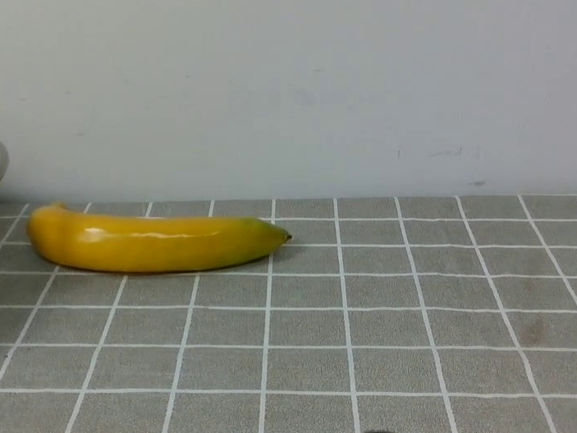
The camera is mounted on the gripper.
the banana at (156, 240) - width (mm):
36
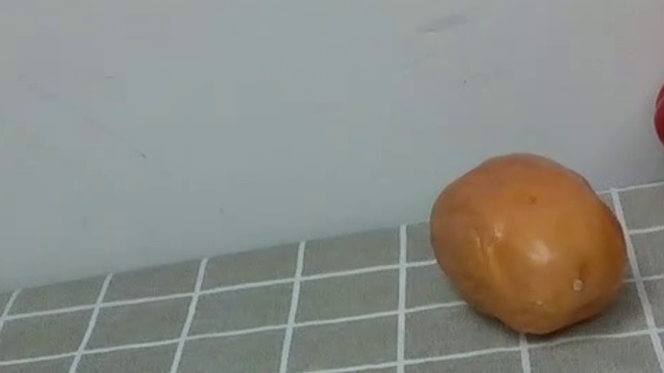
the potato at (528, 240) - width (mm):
63
